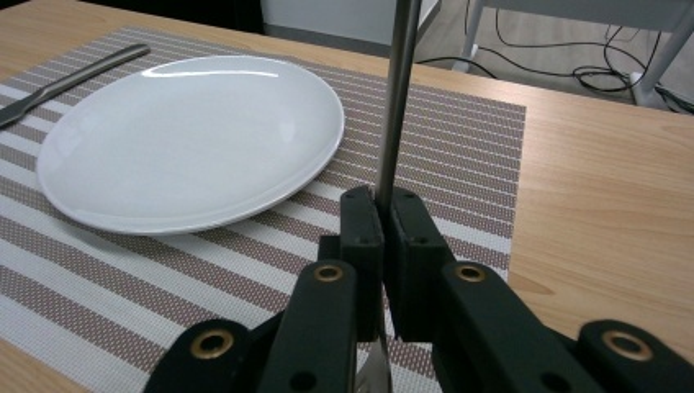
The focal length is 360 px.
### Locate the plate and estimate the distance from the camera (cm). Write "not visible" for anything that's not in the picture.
<192, 136>, 26 cm

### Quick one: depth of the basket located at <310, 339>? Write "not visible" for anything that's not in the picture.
not visible

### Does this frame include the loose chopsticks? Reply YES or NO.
NO

